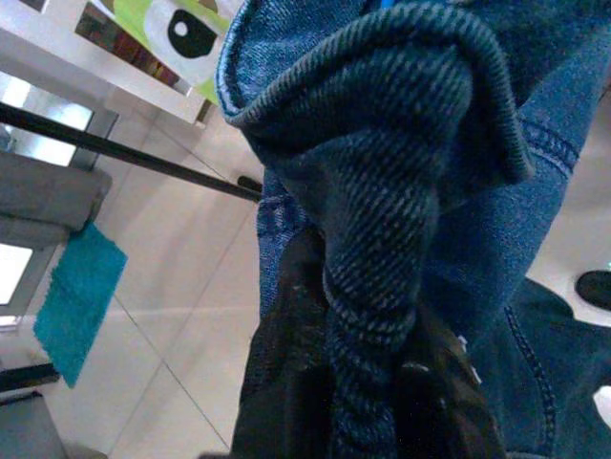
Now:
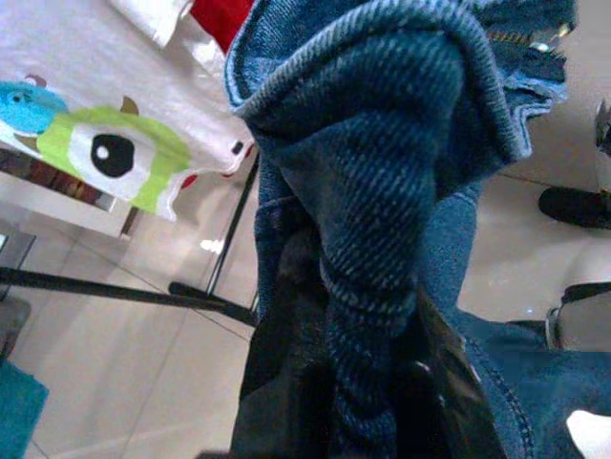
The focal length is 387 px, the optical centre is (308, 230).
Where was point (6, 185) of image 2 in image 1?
[91, 56]
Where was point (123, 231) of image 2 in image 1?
[198, 119]
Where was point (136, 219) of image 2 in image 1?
[210, 109]
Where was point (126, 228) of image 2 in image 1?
[201, 116]
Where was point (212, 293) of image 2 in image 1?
hidden
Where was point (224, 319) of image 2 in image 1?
hidden
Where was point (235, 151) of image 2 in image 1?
hidden
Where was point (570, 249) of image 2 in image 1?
out of view
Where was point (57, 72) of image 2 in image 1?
out of view
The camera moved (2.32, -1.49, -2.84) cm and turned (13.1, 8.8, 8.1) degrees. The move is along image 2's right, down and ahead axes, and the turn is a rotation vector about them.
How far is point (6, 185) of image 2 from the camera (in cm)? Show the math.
Match in image 1: (91, 56)
Lens distortion: small
Without the rotation = (91, 56) rotated by (-13.1, -8.8, -8.1) degrees = (6, 178)
Shift in y = 178 - 185 = -7 px, too small to triangulate
Depth ≈ 82.9 cm
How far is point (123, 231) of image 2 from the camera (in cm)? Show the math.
Match in image 1: (198, 119)
Lens distortion: small
Without the rotation = (198, 119) rotated by (-13.1, -8.8, -8.1) degrees = (126, 228)
Shift in x = 126 - 123 = 3 px, too small to triangulate
Depth ≈ 114.3 cm
